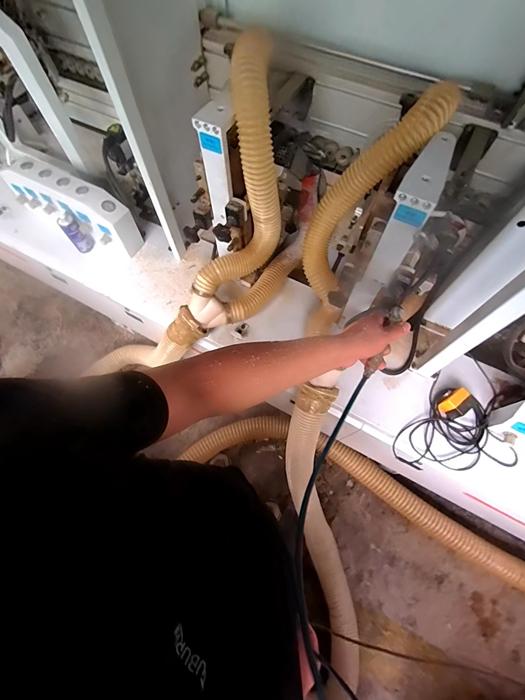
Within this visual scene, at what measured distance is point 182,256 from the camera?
129.8 centimetres

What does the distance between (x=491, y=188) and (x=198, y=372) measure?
104.0 centimetres

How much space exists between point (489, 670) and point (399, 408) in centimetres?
117.0

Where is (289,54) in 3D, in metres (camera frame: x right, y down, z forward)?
(0.071, -0.786, 0.819)

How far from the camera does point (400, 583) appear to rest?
133.6 cm

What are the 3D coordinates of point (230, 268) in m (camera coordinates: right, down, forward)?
(-0.105, -0.270, 1.021)

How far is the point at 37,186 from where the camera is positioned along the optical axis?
1.242 meters

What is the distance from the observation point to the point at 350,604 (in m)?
1.190

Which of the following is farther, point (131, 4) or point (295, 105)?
point (295, 105)

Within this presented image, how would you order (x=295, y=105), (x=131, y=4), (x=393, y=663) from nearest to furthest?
(x=131, y=4), (x=295, y=105), (x=393, y=663)

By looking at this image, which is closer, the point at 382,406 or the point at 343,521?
the point at 382,406

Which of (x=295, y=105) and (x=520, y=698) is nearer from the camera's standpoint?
(x=295, y=105)

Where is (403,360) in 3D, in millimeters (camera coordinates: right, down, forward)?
(514, 37, 1120)

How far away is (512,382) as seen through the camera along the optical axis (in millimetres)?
1055

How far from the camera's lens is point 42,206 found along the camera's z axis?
1312mm

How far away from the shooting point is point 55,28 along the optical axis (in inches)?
45.31

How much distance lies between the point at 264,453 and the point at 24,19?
76.47 inches

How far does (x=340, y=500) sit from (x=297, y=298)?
0.973 m

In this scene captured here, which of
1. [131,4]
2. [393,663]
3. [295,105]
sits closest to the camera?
[131,4]

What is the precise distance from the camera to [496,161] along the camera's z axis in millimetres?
817

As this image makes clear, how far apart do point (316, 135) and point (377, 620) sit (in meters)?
1.846

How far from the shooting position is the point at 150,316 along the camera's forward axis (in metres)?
1.276

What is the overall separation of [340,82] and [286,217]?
1.802 feet
